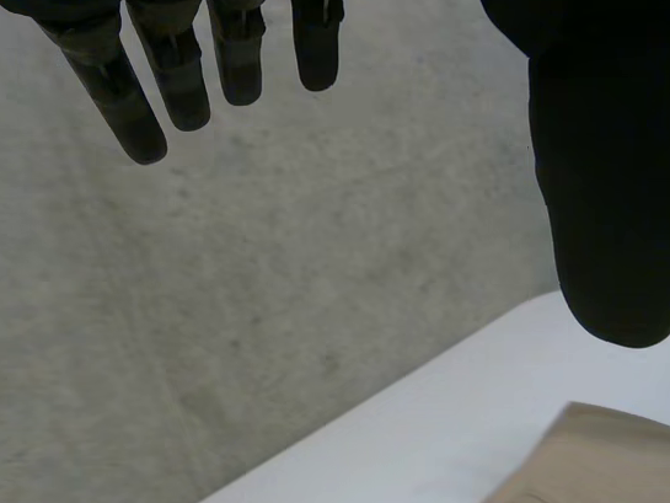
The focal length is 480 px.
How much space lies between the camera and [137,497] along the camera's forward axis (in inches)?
20.69

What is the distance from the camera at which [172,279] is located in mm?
585

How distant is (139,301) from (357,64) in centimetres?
48.9

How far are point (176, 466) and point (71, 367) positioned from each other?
16.5 cm

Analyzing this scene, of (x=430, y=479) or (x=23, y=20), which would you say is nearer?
(x=430, y=479)

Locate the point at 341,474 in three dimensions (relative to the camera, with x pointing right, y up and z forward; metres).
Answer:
(0.006, -0.235, 0.501)

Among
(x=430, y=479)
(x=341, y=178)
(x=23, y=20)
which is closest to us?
(x=430, y=479)

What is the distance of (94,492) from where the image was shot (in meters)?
0.507

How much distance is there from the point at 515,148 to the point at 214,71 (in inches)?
22.34

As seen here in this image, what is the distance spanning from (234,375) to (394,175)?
0.392m

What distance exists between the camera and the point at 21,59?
0.547 m

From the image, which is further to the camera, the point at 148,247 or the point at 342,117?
the point at 342,117

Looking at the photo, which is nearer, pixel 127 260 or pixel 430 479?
pixel 430 479

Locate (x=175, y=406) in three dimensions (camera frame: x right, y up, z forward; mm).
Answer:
(-189, -183, 562)

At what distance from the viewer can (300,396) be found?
2.091 ft

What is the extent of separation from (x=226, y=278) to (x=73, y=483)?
0.281 m

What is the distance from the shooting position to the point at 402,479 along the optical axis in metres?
0.450

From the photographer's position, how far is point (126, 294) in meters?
0.557

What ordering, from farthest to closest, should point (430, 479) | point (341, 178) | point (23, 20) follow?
point (341, 178) > point (23, 20) > point (430, 479)

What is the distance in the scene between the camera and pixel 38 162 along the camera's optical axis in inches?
21.13

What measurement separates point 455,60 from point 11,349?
80.5 centimetres

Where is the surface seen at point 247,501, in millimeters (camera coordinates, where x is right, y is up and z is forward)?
(-96, -274, 517)

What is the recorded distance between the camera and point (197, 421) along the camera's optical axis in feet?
1.872
